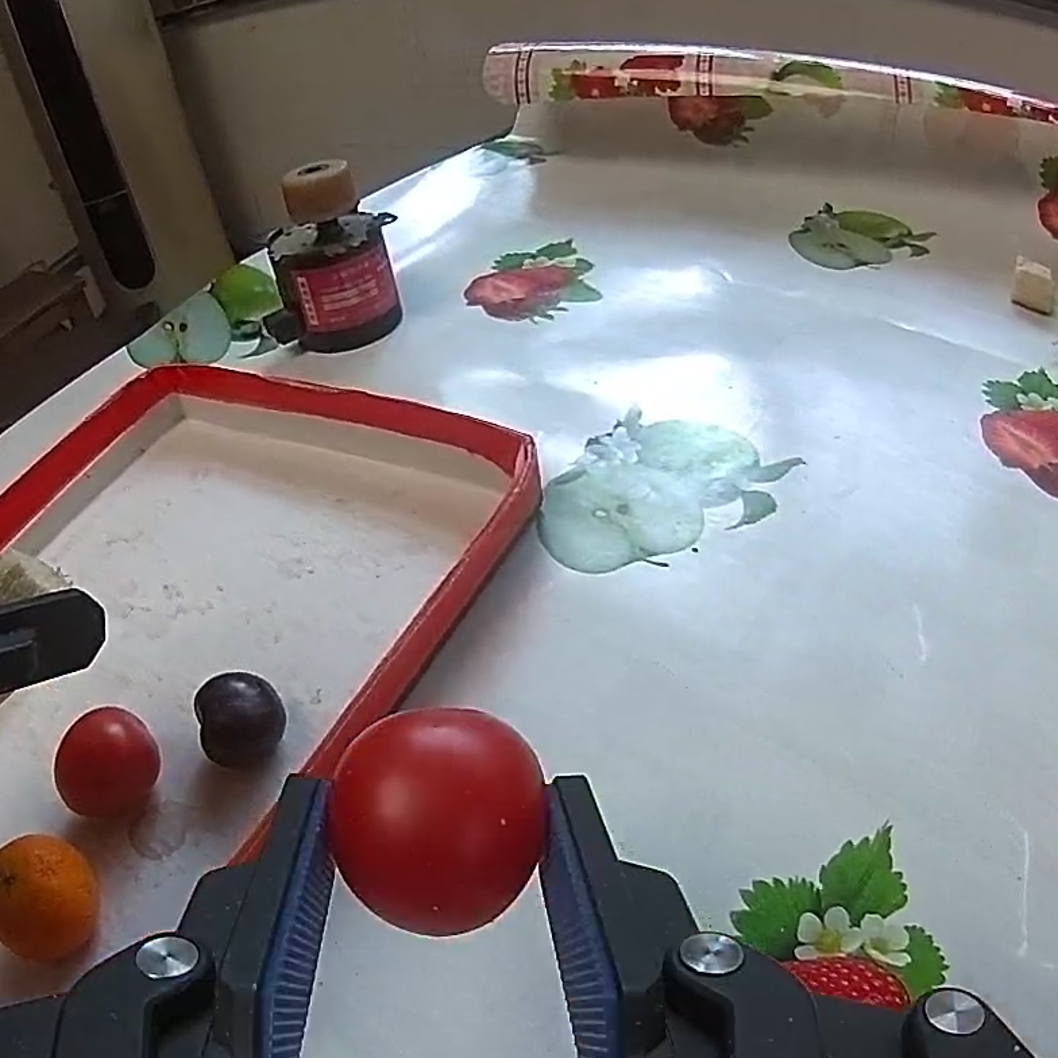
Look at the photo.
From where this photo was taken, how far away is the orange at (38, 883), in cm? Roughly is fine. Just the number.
19
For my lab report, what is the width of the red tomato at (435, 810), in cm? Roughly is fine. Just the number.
3
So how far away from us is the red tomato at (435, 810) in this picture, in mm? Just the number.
107
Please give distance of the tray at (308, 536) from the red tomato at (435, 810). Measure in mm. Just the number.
211
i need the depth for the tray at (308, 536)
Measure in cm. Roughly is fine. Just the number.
31
